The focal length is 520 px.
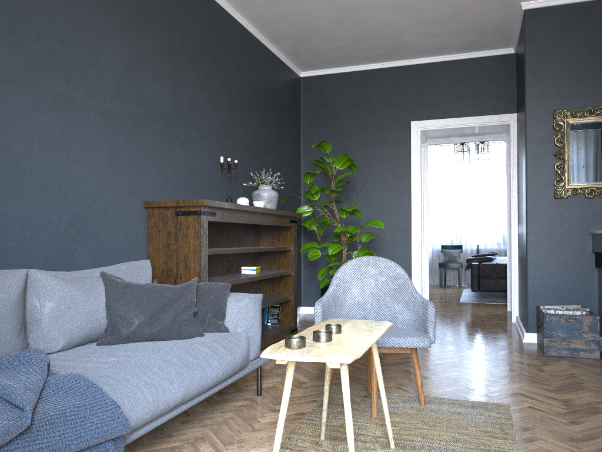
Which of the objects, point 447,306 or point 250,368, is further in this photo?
point 447,306

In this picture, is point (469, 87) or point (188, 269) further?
point (469, 87)

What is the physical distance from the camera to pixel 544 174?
4576mm

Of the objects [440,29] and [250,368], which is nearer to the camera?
[250,368]

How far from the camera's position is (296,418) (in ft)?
8.73

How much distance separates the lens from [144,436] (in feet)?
7.93

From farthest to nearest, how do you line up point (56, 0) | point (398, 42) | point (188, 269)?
1. point (398, 42)
2. point (188, 269)
3. point (56, 0)

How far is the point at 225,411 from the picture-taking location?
2.77 m

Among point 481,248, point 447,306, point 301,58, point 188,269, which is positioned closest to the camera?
point 188,269

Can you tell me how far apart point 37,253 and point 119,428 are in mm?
1346

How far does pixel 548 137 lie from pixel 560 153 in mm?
178

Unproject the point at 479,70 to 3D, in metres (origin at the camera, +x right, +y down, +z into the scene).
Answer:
(2.00, -1.84, 5.84)

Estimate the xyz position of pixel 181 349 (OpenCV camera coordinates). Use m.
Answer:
(-0.55, 0.53, 2.41)

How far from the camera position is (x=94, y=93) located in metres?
3.04

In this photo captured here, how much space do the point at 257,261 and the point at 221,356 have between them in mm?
2612

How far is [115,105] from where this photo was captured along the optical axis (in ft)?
10.5

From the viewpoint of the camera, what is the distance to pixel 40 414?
152 centimetres

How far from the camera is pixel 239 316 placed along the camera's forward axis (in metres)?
2.93

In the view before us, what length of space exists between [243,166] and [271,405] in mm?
2641

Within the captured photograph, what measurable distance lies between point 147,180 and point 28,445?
234cm

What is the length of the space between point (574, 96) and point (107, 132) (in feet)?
12.6

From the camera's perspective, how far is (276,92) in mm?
5741

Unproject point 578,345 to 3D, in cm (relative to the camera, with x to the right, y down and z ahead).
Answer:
(210, 84, 395)
